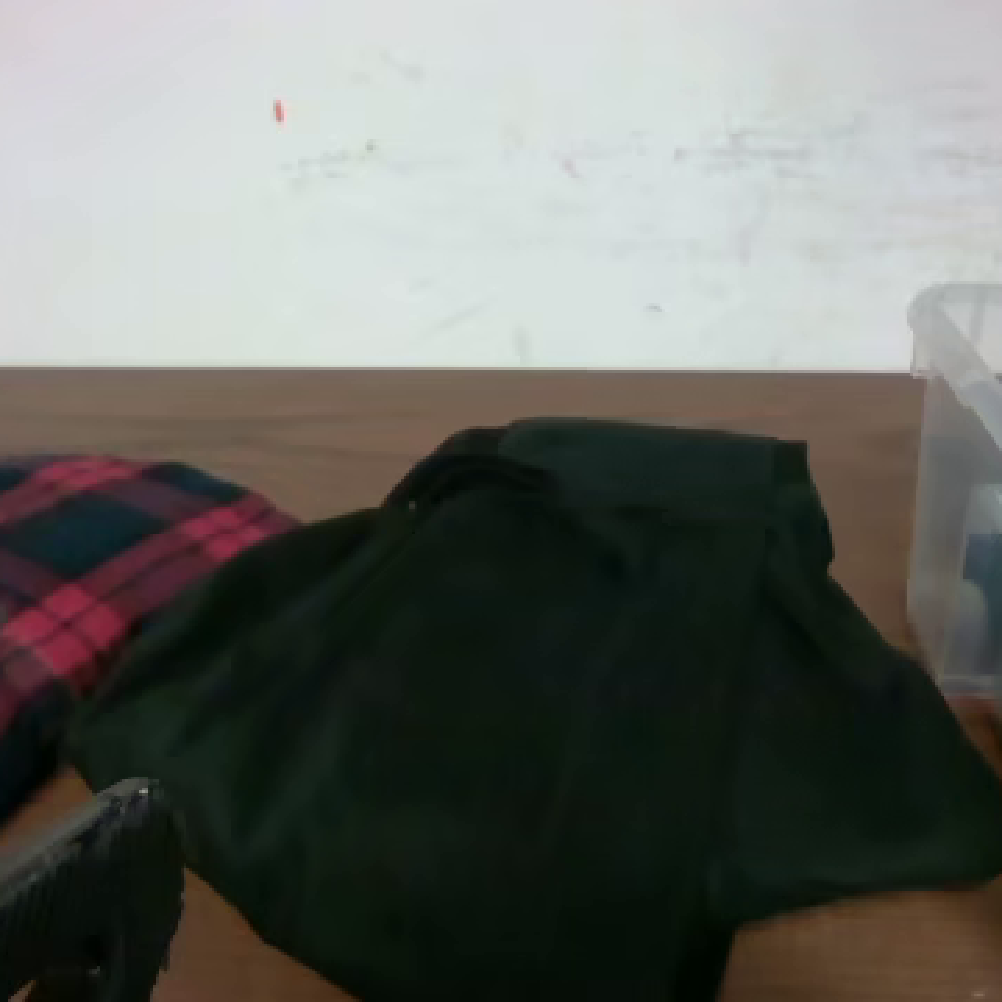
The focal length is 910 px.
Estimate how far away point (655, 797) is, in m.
0.25
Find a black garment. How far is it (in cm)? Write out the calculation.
Pixel: (563, 669)
Edge pixels: (249, 922), (841, 591)
Apparent size = sqrt((841 - 249)^2 + (922 - 591)^2) = 678 px
True size ≈ 21.9 cm
Distance from the camera = focal length * true size / apparent size = 910 * 21.9 / 678 = 29.4 cm
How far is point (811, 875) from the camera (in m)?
0.24
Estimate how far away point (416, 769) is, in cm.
25.9
